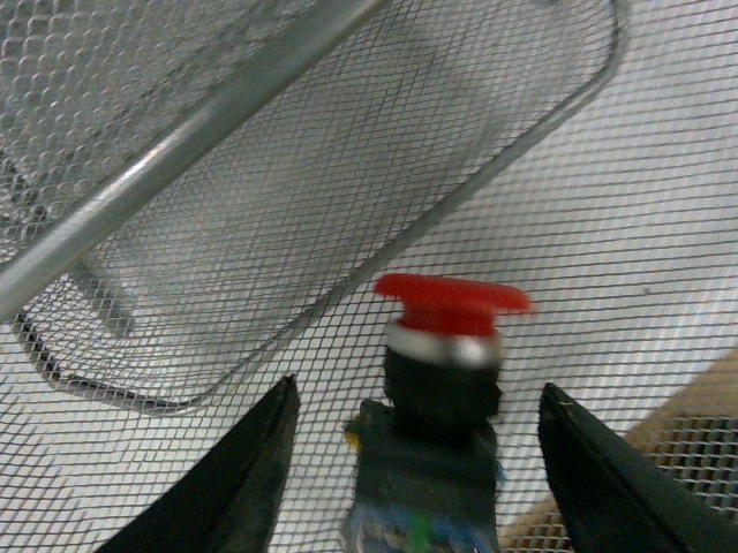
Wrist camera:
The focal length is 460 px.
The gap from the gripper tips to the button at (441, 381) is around 7 millimetres.
